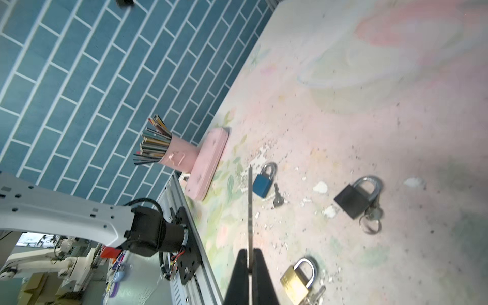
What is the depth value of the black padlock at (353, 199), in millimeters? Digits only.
212

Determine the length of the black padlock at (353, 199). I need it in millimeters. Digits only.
57

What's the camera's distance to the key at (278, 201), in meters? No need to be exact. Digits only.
0.30

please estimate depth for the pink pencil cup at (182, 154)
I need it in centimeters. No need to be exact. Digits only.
51

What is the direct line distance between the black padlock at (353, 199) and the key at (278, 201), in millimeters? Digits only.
117

